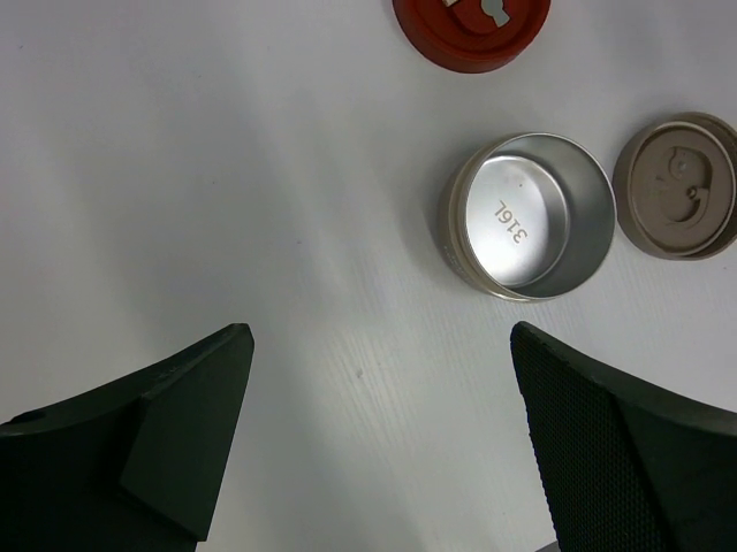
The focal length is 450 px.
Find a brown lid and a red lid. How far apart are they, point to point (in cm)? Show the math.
Brown lid: at (674, 173), depth ≈ 35.9 cm
Red lid: at (464, 35), depth ≈ 31.9 cm
Gap across the image ≈ 19.9 cm
Depth gap = 35.9 - 31.9 = 4.0 cm
Straight-line distance = √(gap across the image² + depth gap²) = √(19.9² + 4.0²) = 20.3 cm
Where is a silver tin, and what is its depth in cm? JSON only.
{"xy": [527, 212], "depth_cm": 34.0}
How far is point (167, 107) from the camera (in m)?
0.298
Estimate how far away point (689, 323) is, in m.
0.374
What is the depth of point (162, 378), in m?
0.096
